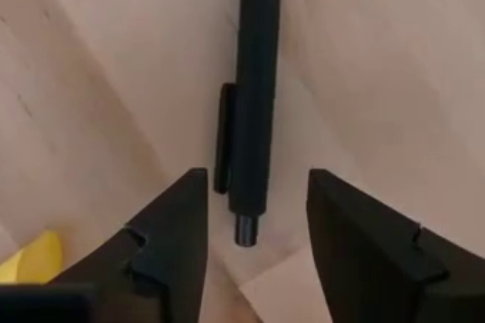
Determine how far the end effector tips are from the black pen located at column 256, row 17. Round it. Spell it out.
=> four centimetres
